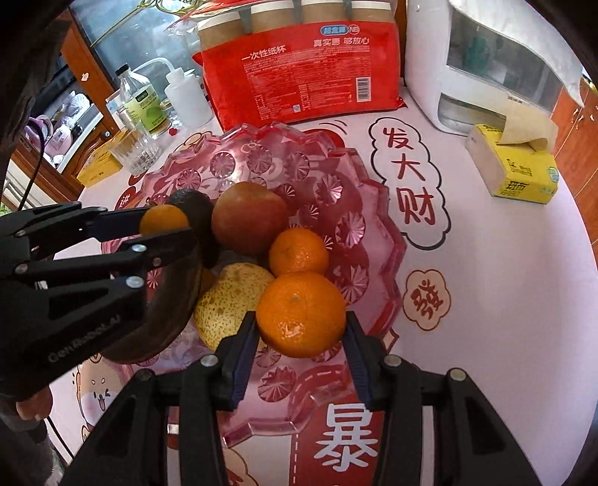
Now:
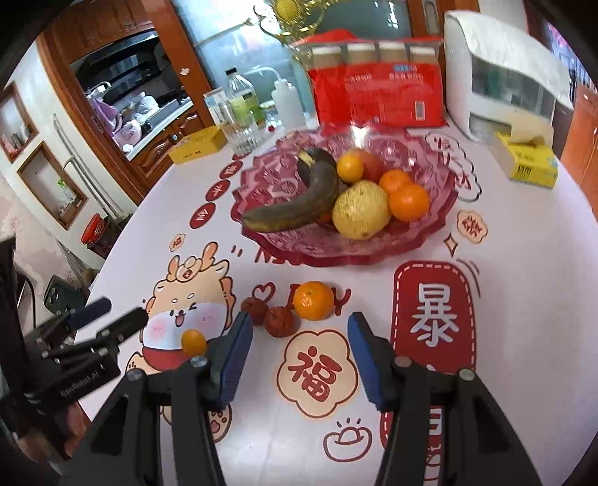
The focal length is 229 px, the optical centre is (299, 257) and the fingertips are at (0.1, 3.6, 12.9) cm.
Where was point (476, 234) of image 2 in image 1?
[432, 313]
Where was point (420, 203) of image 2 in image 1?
[319, 334]
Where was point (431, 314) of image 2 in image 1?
[343, 440]
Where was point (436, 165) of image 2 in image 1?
[374, 215]
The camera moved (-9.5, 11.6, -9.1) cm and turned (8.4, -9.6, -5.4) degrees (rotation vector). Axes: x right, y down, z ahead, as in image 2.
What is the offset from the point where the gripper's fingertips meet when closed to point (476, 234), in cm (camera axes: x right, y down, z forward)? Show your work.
Same point in image 1: (432, 313)
Lens distortion: too large to triangulate
Depth ≈ 23.3 cm
Right of the camera ≈ 23.2 cm
Down from the camera ≈ -3.0 cm
From the fingertips = (right, down, depth) − fingertips = (23.2, -3.0, 23.3) − (0.1, 3.6, 12.9) = (23.1, -6.6, 10.4) cm
Between the fingers? no
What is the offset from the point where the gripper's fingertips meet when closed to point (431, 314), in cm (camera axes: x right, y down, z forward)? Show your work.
Same point in image 1: (343, 440)
Lens distortion: too large to triangulate
Depth ≈ 20.3 cm
Right of the camera ≈ 13.6 cm
Down from the camera ≈ 5.9 cm
From the fingertips = (right, down, depth) − fingertips = (13.6, 5.9, 20.3) − (0.1, 3.6, 12.9) = (13.5, 2.3, 7.4) cm
Between the fingers? no
